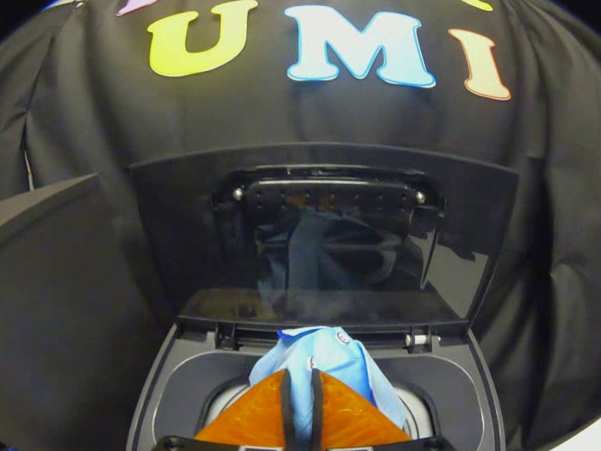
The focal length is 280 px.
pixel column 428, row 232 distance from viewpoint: 244 millimetres
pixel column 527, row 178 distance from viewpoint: 616 millimetres
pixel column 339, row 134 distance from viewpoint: 622 millimetres
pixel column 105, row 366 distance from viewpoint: 213 millimetres
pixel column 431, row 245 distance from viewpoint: 250 millimetres
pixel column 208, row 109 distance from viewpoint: 629 millimetres
